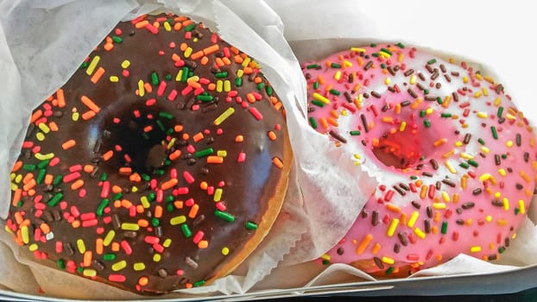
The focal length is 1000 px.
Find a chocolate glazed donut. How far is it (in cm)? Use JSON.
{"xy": [154, 160], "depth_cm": 33.2}
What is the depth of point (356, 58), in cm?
35.7
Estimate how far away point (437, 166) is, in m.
0.334
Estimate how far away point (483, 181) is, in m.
0.331
